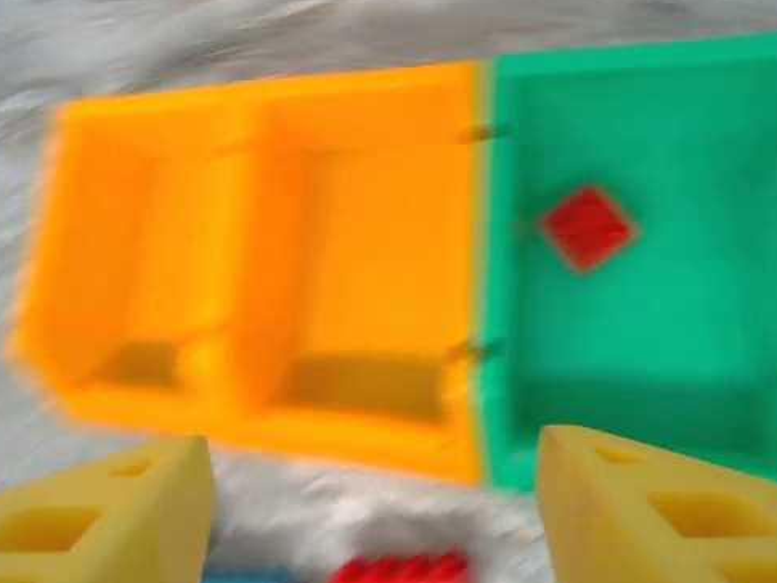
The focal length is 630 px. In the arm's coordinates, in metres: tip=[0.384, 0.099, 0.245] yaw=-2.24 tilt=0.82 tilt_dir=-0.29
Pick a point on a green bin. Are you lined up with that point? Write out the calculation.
Green bin: pixel (752, 368)
Spot straight below the gripper: (549, 429)
Offset right in the image ≈ 0.087 m
Offset up in the image ≈ 0.023 m
Image right, in the arm's axes = (cos(yaw), sin(yaw)) = (cos(-2.24), sin(-2.24)) = (-0.620, -0.784)
Image up, in the arm's axes = (-sin(yaw), cos(yaw)) = (0.784, -0.620)
Move = offset right × image right + offset up × image up = 0.087 × (-0.620, -0.784) + 0.023 × (0.784, -0.620) = (-0.036, -0.082) m
New position = tip + move = (0.384, 0.099) + (-0.036, -0.082) = (0.348, 0.017) m
Length of the move = √((-0.036)² + (-0.082)²) = 0.090 m
Lined up (within 0.02 m)? 0.090 ≥ 0.02, so no
